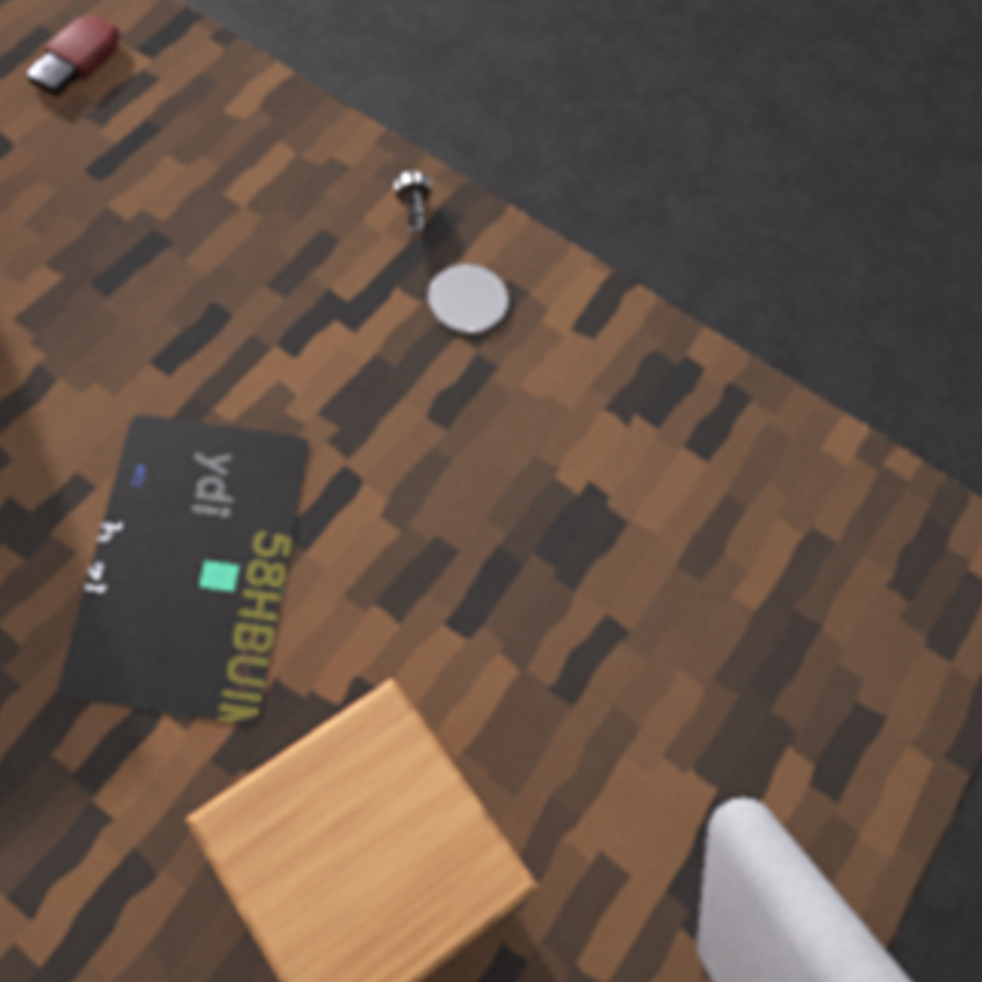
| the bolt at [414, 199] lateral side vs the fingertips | Right. |
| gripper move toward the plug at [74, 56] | 9.3cm left / 15.3cm up / 25.5cm forward. |
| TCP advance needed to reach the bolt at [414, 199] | 22.3cm. |
